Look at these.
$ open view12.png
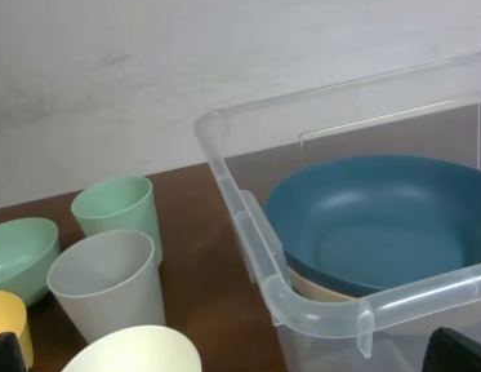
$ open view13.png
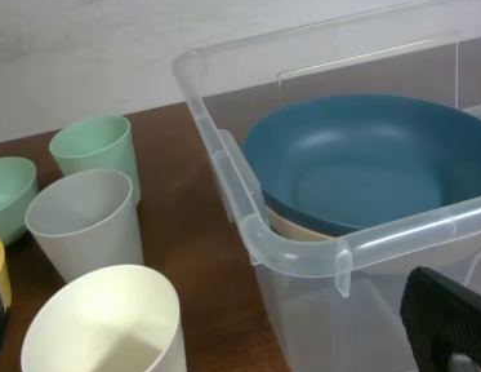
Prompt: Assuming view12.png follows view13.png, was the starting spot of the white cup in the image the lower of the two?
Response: No

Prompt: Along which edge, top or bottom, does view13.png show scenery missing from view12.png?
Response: Bottom

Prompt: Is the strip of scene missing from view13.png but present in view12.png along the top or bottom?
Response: Top

